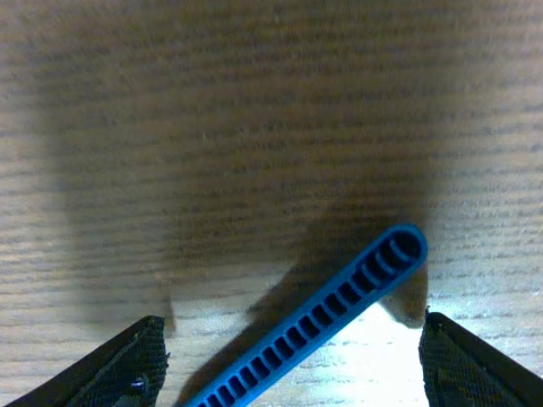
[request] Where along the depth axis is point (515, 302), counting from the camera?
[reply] 93 mm
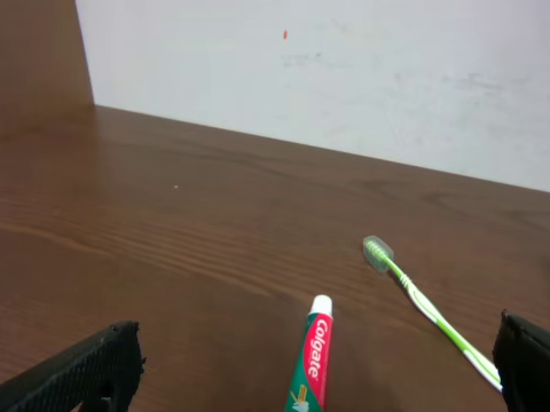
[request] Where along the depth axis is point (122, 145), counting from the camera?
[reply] 584 mm
